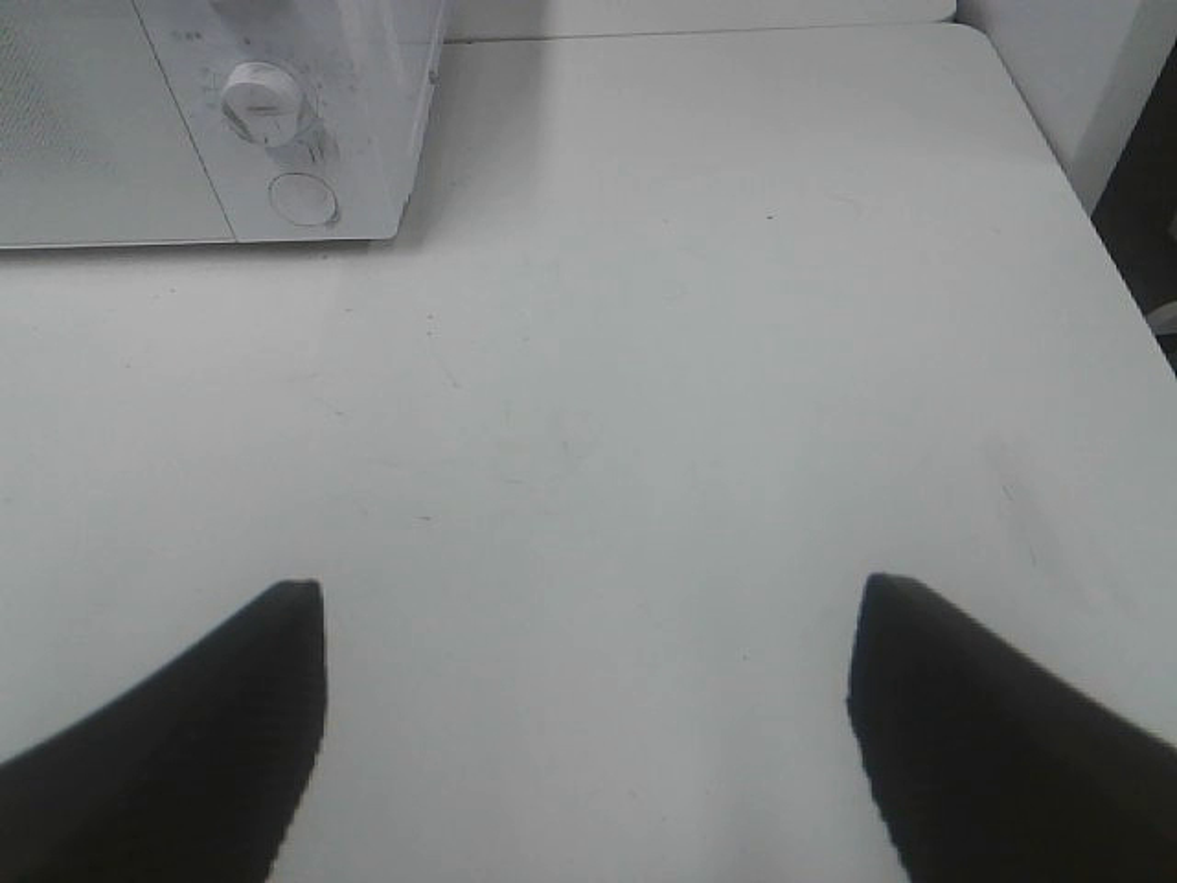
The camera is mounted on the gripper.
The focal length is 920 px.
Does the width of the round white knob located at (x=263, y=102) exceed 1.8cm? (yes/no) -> Yes.
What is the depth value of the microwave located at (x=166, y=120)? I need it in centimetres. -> 46.4
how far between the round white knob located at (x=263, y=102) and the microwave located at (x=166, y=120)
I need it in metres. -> 0.064
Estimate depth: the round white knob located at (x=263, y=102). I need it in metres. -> 0.437
